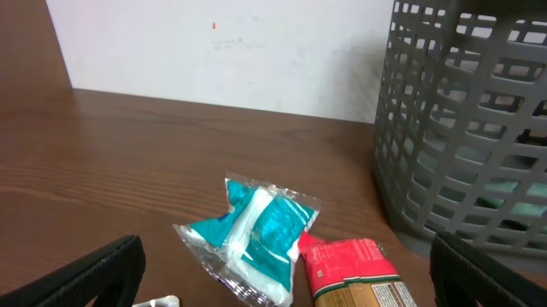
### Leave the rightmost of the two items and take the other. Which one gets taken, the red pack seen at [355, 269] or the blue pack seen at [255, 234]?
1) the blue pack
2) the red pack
1

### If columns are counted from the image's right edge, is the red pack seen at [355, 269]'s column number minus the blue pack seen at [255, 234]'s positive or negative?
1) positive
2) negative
2

